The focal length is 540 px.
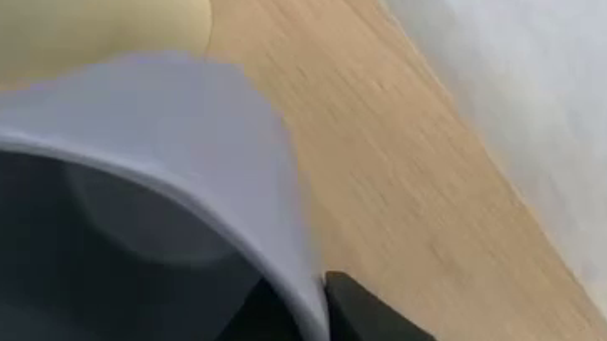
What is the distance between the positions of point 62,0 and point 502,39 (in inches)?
10.24

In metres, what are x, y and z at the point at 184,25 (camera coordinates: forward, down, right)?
(0.214, -0.056, -0.047)

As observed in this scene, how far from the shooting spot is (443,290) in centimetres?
20.3

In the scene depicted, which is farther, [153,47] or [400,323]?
[153,47]

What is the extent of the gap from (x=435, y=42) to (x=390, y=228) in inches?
7.02

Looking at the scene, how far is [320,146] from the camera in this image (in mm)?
218

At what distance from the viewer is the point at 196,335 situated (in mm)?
140

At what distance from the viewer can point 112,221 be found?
0.494 ft

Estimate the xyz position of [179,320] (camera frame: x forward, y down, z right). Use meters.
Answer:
(0.144, 0.041, -0.034)

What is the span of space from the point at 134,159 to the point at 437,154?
0.476ft

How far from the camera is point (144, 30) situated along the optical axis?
19.4 cm

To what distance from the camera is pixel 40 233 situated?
136 mm

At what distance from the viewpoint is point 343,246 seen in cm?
21.6

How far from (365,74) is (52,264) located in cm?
13.0

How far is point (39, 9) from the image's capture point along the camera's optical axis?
0.15 m

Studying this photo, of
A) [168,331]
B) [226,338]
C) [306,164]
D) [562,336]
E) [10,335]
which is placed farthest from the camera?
[306,164]

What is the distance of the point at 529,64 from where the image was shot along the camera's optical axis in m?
0.33

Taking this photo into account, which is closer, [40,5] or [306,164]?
[40,5]

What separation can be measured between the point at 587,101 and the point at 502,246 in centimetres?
16.5

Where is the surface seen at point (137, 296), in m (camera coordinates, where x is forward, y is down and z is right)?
(0.148, 0.035, -0.047)

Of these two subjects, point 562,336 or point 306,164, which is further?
point 306,164

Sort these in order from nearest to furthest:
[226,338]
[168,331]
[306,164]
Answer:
[226,338] < [168,331] < [306,164]

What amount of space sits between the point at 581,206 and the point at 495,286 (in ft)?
0.50
